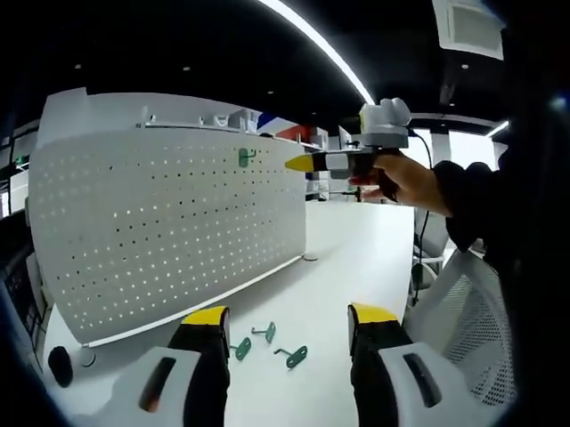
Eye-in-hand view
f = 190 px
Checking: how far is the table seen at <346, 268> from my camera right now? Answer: 0.530 m
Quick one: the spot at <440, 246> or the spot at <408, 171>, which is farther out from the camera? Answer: the spot at <440, 246>
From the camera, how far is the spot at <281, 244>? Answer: 0.547 m
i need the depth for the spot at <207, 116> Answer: 2.540 m
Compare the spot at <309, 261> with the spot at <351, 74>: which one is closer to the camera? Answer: the spot at <309, 261>
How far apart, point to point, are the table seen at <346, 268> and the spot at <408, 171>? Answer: 0.383 m
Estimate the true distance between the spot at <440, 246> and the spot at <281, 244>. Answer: 1.021 m
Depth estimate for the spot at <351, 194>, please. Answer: 2.216 m
